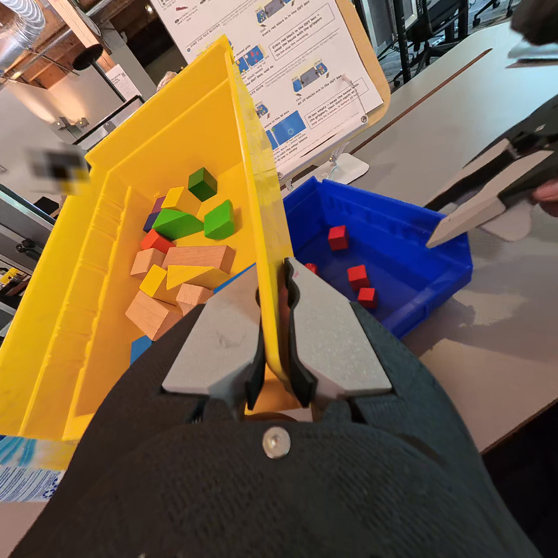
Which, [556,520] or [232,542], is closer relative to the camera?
[232,542]

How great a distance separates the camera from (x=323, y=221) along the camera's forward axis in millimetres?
458

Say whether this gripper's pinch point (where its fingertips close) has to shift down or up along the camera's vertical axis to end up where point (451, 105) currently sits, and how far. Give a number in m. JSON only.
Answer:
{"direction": "up", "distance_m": 0.395}

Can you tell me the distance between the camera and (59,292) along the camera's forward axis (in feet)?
0.66

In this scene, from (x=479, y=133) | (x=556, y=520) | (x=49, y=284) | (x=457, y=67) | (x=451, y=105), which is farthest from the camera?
(x=457, y=67)

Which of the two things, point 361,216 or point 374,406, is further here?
point 361,216

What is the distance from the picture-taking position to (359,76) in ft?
1.46

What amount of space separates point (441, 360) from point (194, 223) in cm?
30.8

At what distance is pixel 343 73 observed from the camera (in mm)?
443

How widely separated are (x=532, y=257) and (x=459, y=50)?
85.6cm

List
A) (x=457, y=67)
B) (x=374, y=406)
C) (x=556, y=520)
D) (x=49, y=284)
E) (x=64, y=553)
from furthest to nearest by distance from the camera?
(x=457, y=67) > (x=556, y=520) > (x=49, y=284) > (x=374, y=406) > (x=64, y=553)

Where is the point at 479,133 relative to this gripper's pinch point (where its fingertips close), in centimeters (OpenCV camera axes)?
(37.9, -26.0, 28.8)

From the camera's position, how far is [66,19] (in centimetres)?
311.1

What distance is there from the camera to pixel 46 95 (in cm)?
499.7

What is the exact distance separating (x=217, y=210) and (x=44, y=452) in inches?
17.60

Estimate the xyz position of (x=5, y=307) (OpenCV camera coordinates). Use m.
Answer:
(-1.006, 0.103, 0.863)

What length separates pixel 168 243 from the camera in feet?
0.90

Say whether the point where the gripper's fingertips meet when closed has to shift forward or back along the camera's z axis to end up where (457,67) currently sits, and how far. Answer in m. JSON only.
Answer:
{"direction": "forward", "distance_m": 0.501}

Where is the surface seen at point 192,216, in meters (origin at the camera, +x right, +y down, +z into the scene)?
(-0.094, -0.068, 0.255)

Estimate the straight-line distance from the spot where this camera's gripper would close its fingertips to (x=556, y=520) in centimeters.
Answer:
40.4

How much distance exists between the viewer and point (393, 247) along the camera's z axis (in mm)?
329

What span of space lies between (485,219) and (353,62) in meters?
0.43

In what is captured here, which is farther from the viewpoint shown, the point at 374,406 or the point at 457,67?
the point at 457,67

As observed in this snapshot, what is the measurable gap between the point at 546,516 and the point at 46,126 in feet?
25.14

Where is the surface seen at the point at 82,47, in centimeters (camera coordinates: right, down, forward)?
(-408.3, -480.1, 486.1)

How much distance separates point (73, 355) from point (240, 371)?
0.681ft

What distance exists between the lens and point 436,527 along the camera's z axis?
3.9 centimetres
